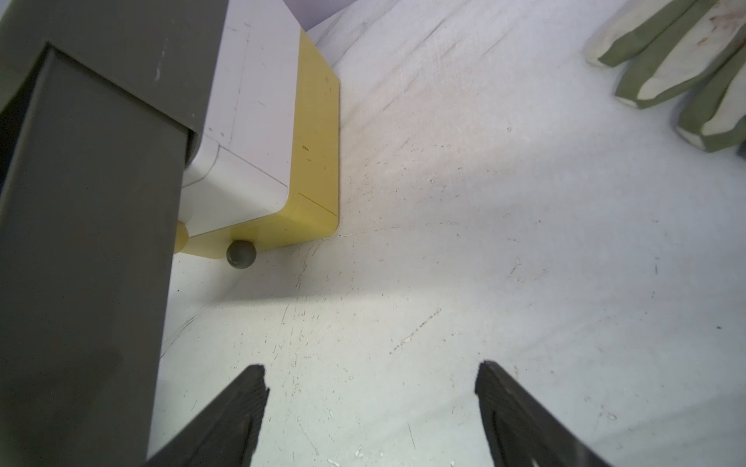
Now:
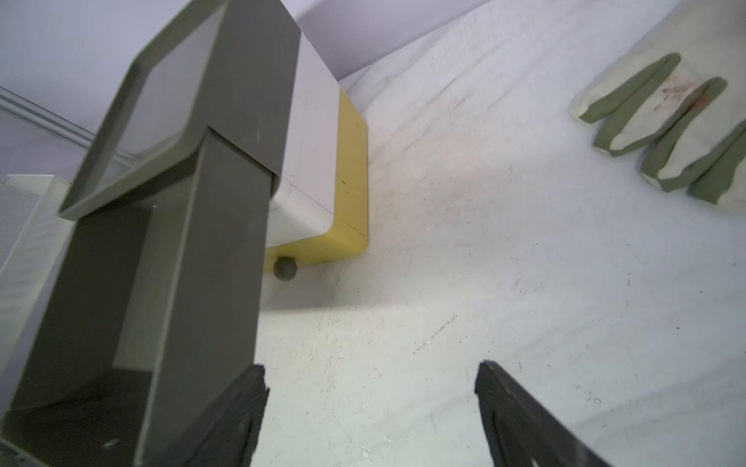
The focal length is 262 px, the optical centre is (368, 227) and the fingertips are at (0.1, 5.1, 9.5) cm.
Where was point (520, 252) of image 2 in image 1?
[519, 232]
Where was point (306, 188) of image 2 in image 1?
[246, 153]
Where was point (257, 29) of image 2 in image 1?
out of view
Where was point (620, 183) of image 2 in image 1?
[648, 143]
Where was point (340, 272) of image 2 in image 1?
[307, 257]
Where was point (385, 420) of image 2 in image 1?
[356, 431]
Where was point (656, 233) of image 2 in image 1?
[694, 205]
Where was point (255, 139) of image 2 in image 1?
[153, 77]
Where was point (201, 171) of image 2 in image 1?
[37, 106]
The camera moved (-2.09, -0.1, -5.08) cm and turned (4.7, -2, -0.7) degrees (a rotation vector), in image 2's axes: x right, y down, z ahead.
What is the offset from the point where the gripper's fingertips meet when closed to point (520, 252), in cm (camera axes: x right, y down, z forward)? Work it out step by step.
Match in image 1: (519, 232)
Lens distortion: small
With the camera's turn undone = (519, 232) rotated by (-4.7, 2, 0.7) degrees = (532, 256)
Parallax in x = 532 - 520 = 12 px
Pixels from centre = 532 - 368 = 164 px
Depth = (focal length * move right - pixels from centre * move ahead) / parallax = (262 * (-2.09) - 164 * (-5.08)) / 12 = (-547.58 - (-833.12)) / 12 = 285.54 / 12 = 23.8 cm
Right of the camera ~ 13.9 cm
Down from the camera ~ 2.1 cm
Offset = (right, down, depth) - fingertips = (13.9, 2.1, 23.8) - (0.1, 5.1, 9.5) = (13.8, -3.0, 14.3) cm
Is that point where the fingertips would close? no
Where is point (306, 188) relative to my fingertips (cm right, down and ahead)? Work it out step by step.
Match in image 1: (246, 153)
Lens distortion: small
With the camera's turn undone = (246, 153) rotated by (-4.7, 2, 0.7) degrees = (260, 175)
Parallax in x = 260 - 306 = -46 px
Pixels from centre = 260 - 368 = -108 px
Depth = (focal length * move right - pixels from centre * move ahead) / parallax = (262 * (-2.09) - (-108) * (-5.08)) / (-46) = (-547.58 - 548.64) / (-46) = -1096.22 / (-46) = 23.8 cm
Right of the camera ~ -5.6 cm
Down from the camera ~ -3.3 cm
Offset = (right, down, depth) - fingertips = (-5.6, -3.3, 23.8) - (0.1, 5.1, 9.5) = (-5.7, -8.4, 14.3) cm
Is that point where the fingertips would close? no
